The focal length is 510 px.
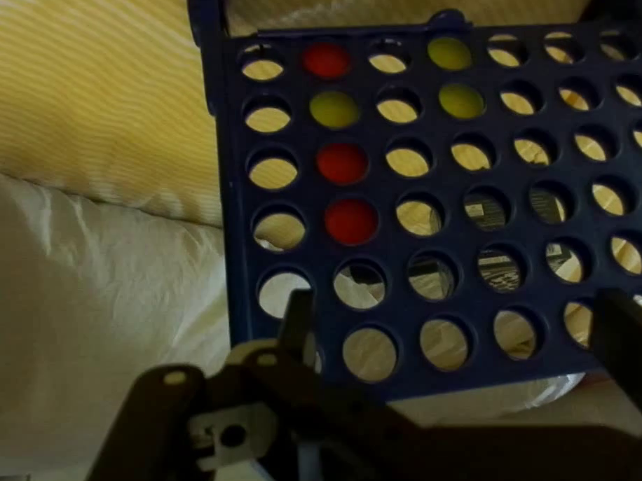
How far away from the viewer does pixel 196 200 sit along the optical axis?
20.45 inches

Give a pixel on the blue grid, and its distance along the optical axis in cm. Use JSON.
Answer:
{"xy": [511, 179], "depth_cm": 24.9}

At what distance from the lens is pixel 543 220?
9.51 inches

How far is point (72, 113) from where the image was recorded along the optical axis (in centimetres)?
38.6

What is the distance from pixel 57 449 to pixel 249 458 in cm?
52.9

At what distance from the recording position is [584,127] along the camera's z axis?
0.260m

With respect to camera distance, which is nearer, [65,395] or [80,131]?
[80,131]

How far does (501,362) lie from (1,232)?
0.409 meters

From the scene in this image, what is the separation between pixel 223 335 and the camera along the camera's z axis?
550 millimetres

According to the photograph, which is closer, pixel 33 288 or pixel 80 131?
pixel 80 131

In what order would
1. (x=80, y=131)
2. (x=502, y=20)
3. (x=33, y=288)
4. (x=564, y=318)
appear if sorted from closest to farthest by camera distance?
(x=564, y=318) → (x=502, y=20) → (x=80, y=131) → (x=33, y=288)

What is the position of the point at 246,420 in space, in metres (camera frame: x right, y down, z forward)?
(-0.016, 0.040, 0.115)

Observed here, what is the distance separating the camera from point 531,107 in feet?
0.898

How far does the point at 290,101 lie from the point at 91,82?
0.174 m

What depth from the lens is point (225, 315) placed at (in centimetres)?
55.0

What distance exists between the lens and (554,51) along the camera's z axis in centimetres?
28.8

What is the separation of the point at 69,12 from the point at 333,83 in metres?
0.166

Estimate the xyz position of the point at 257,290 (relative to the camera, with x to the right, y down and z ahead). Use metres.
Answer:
(-0.028, 0.022, 0.231)
